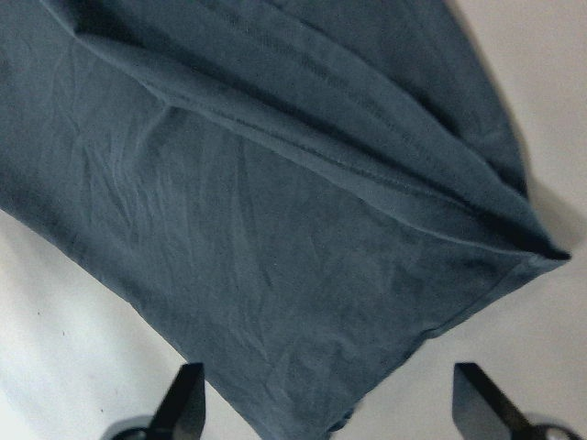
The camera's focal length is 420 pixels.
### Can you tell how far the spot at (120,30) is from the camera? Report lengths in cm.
The depth is 32.5 cm.

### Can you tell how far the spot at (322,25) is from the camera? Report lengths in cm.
The depth is 24.7 cm.

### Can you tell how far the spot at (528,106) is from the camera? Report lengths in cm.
The depth is 20.8 cm.

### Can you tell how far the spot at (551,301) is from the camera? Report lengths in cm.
The depth is 23.6 cm.

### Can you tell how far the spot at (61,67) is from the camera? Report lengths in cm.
The depth is 37.8 cm.

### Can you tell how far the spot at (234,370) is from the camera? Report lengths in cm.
The depth is 39.3 cm.

